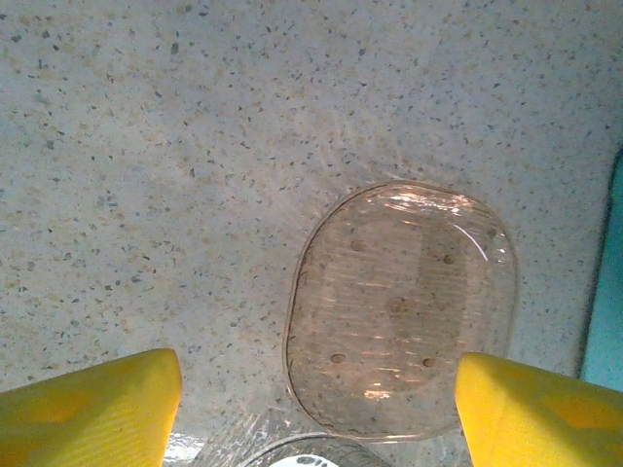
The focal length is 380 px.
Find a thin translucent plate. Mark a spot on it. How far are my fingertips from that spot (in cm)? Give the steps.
Where the fingertips would meet: at (316, 372), depth ≈ 9.3 cm
Thin translucent plate: at (405, 279), depth ≈ 22.6 cm
Forward = object depth - fingertip depth = 22.6 - 9.3 = 13.3 cm
Right of the fingertips ≈ 5.5 cm
Down from the fingertips ≈ -0.6 cm
Total distance = sqrt(forward^2 + right^2 + down^2) = sqrt(13.3^2 + 5.5^2 + (-0.6)^2) = 14.4 cm
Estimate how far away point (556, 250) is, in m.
0.262
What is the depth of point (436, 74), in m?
0.217
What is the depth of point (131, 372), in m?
0.077
